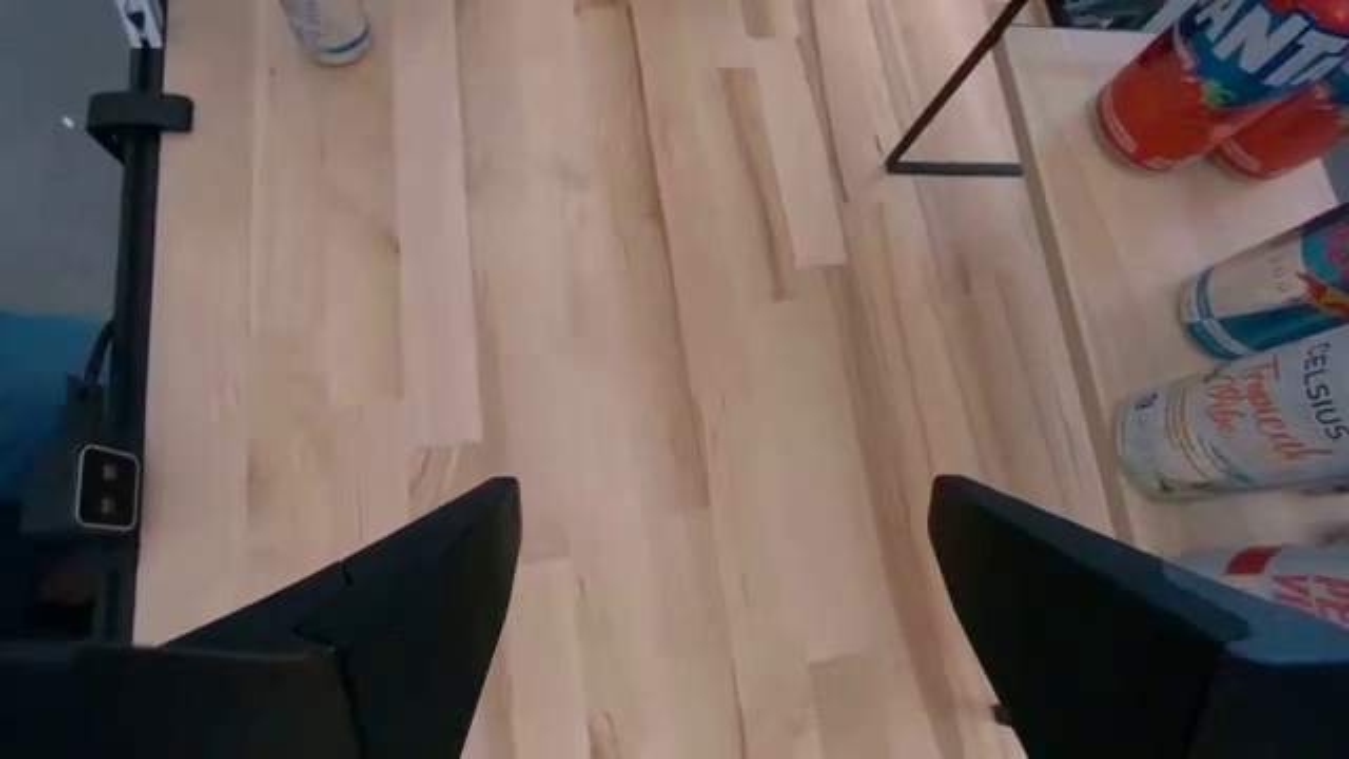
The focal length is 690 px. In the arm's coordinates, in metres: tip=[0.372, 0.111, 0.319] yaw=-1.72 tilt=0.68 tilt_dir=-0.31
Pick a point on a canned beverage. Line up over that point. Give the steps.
Canned beverage: pixel (1238, 429)
Going straight down, the gripper lands at: (612, 576)
Error right in the image ~ 0.238 m
Error up in the image ~ 0.052 m
Image right, in the arm's axes = (cos(yaw), sin(yaw)) = (cos(-1.72), sin(-1.72)) = (-0.149, -0.989)
Image up, in the arm's axes = (-sin(yaw), cos(yaw)) = (0.989, -0.149)
Move = error right * image right + error up * image up = 0.238 * (-0.149, -0.989) + 0.052 * (0.989, -0.149) = (0.016, -0.243) m
Goal = tip + move = (0.372, 0.111) + (0.016, -0.243) = (0.388, -0.132) m
Length of the move = sqrt(0.016**2 + (-0.243)**2) = 0.244 m
Lined up before the move (within 0.02 m)? 0.244 >= 0.02, so no
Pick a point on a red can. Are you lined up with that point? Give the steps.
Red can: pixel (1299, 129)
Going straight down, the gripper lands at: (612, 576)
Error right in the image ~ 0.344 m
Error up in the image ~ 0.225 m
Image right, in the arm's axes = (cos(yaw), sin(yaw)) = (cos(-1.72), sin(-1.72)) = (-0.149, -0.989)
Image up, in the arm's axes = (-sin(yaw), cos(yaw)) = (0.989, -0.149)
Move = error right * image right + error up * image up = 0.344 * (-0.149, -0.989) + 0.225 * (0.989, -0.149) = (0.171, -0.374) m
Goal = tip + move = (0.372, 0.111) + (0.171, -0.374) = (0.543, -0.263) m
Length of the move = sqrt(0.171**2 + (-0.374)**2) = 0.411 m
Lined up (within 0.02 m)? 0.411 >= 0.02, so no
